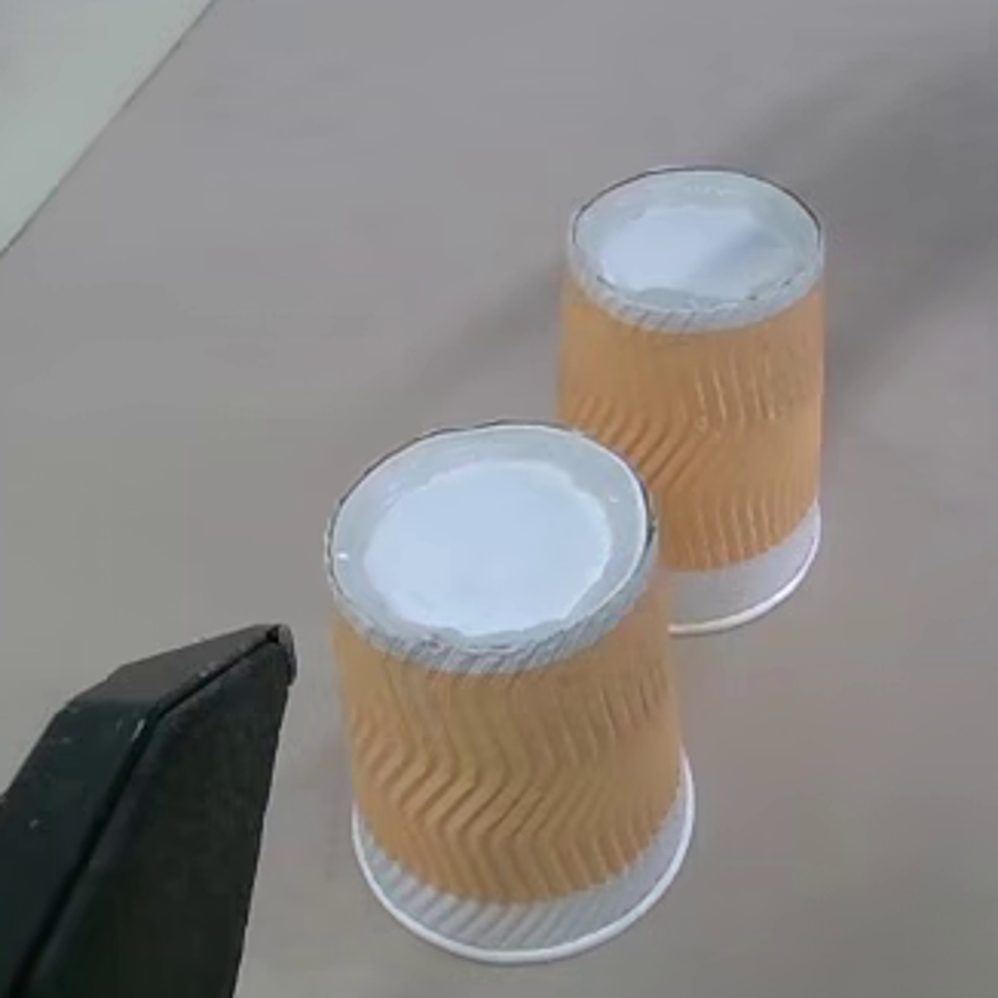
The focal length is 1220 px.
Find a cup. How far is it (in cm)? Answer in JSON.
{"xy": [491, 552], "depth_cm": 19.4}
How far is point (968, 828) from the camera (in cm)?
24.9
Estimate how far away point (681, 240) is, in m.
0.245
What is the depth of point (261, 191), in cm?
41.2
